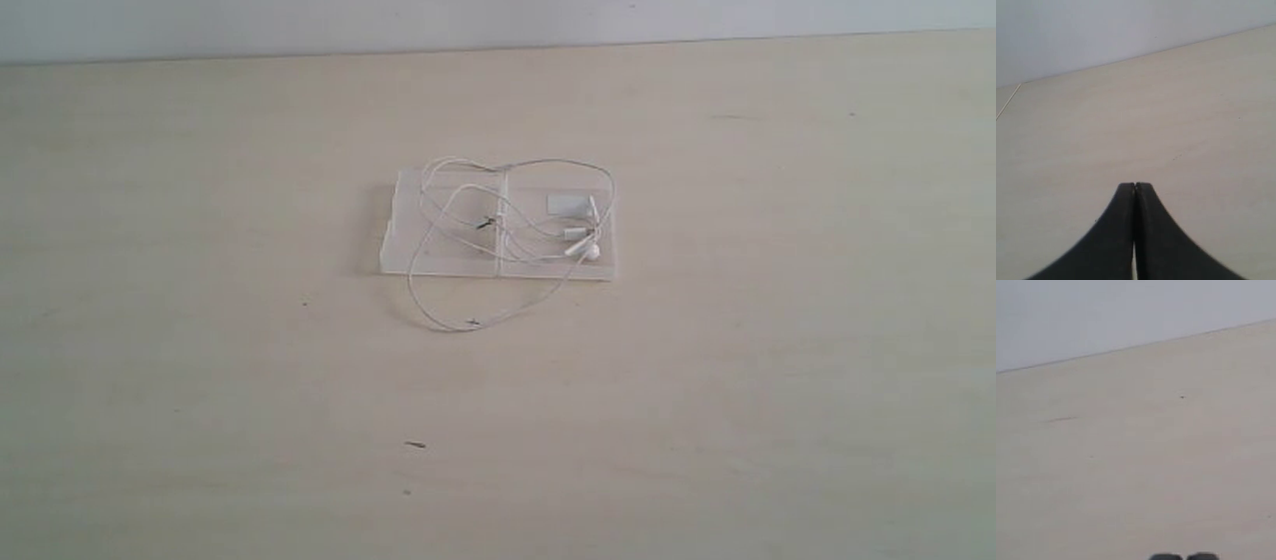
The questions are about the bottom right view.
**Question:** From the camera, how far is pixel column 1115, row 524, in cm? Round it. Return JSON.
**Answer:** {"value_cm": 43}

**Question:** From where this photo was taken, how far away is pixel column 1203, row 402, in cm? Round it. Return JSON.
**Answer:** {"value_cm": 56}

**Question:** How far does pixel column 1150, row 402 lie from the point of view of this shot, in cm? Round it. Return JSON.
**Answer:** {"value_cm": 58}

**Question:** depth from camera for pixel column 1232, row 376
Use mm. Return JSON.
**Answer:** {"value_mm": 599}

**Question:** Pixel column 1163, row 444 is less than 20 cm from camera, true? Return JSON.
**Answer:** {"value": false}

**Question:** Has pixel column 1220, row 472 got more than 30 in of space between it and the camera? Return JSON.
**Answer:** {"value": false}

